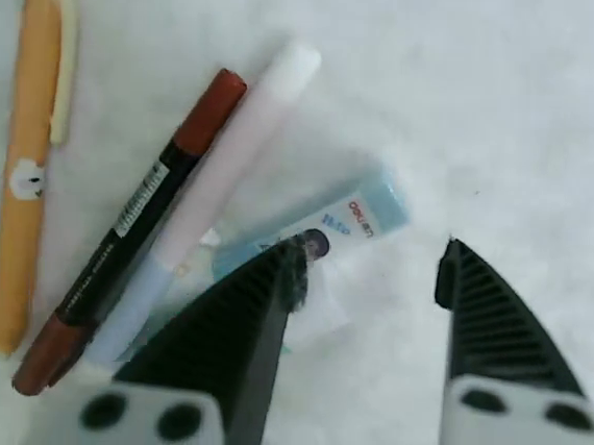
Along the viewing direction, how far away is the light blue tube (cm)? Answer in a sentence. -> The depth is 15.9 cm.
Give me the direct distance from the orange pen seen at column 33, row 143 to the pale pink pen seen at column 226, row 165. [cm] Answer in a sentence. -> They're about 6.5 cm apart.
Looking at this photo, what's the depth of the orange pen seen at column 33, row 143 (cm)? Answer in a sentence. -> It's 15.8 cm away.
